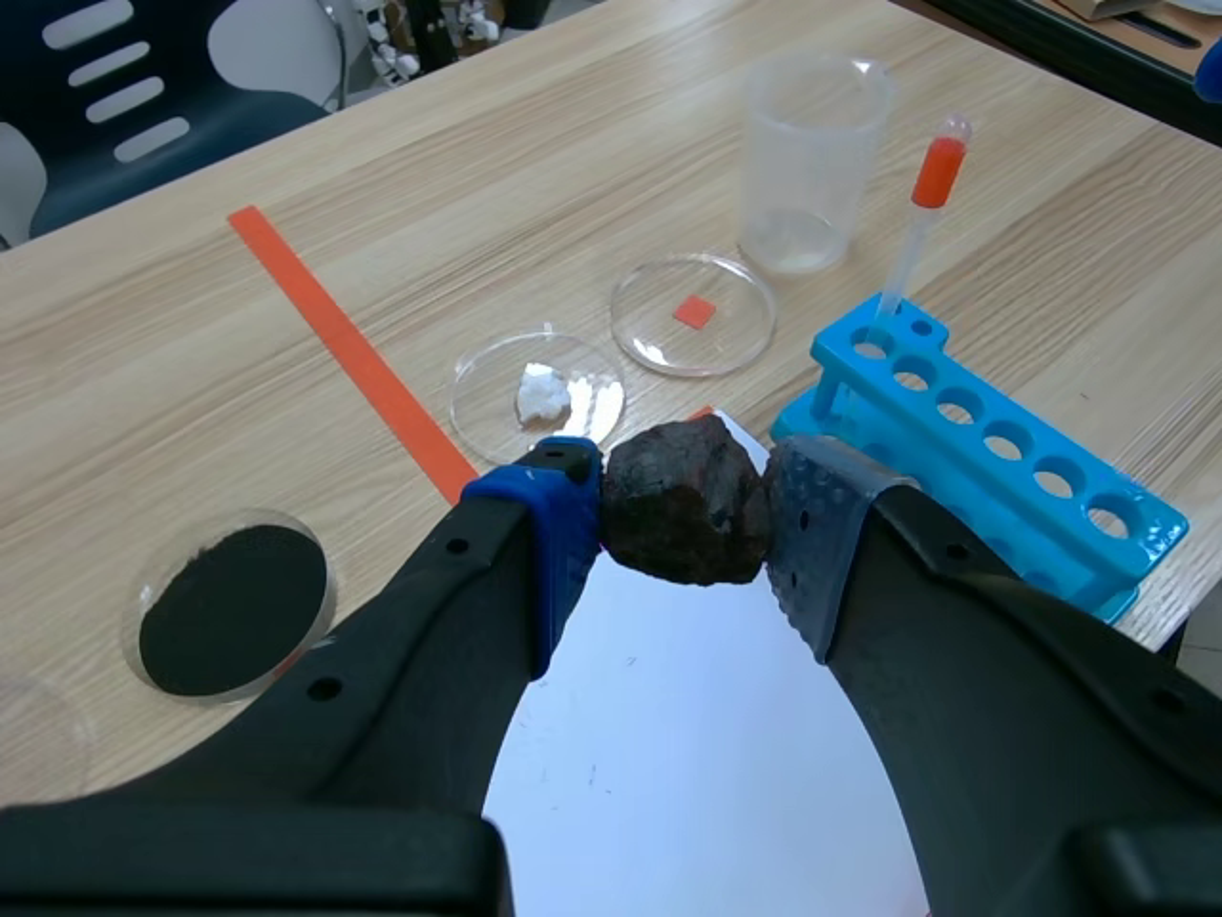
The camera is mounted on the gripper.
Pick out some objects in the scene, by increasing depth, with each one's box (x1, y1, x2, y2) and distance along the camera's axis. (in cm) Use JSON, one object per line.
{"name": "dropper with orange bulb", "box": [873, 115, 972, 329], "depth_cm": 25.1}
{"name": "blue test tube rack", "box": [771, 296, 1190, 623], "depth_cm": 26.0}
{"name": "white paper sheet", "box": [485, 556, 926, 917], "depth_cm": 29.2}
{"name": "clear petri dish", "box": [0, 672, 92, 806], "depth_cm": 30.1}
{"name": "clear petri dish", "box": [120, 510, 336, 703], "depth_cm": 33.0}
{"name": "white cotton piece", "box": [516, 363, 571, 426], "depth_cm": 37.9}
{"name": "orange tape strip", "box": [229, 206, 477, 504], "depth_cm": 39.0}
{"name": "clear petri dish", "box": [451, 329, 626, 464], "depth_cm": 39.1}
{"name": "clear plastic beaker", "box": [741, 52, 894, 275], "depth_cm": 42.0}
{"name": "clear petri dish", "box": [611, 254, 777, 376], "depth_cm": 42.6}
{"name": "small orange square", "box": [674, 296, 716, 331], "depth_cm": 42.6}
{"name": "dark blue chair", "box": [0, 0, 327, 237], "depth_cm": 92.4}

